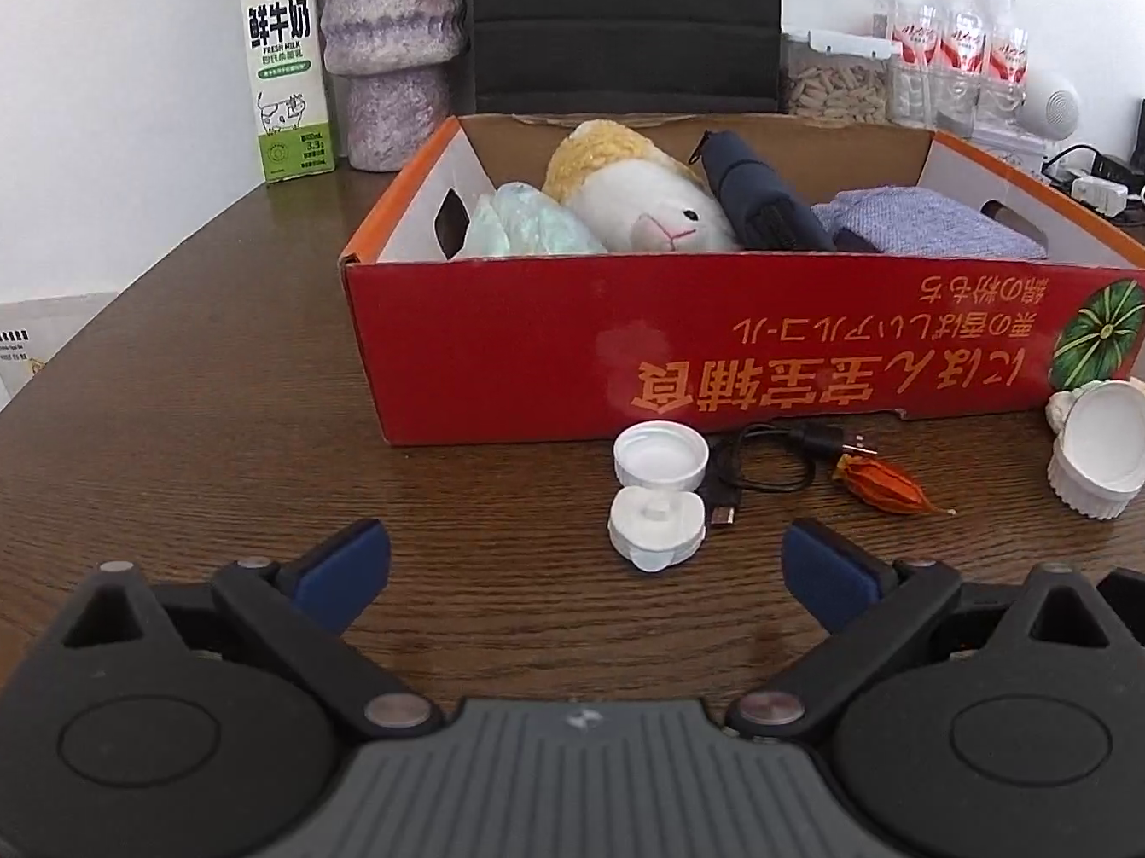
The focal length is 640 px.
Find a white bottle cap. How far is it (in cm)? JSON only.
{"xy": [655, 529], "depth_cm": 17.2}
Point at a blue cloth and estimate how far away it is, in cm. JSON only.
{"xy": [897, 217], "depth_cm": 27.0}
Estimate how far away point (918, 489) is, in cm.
17.9
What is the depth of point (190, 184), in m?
0.64
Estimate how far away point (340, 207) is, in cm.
45.8
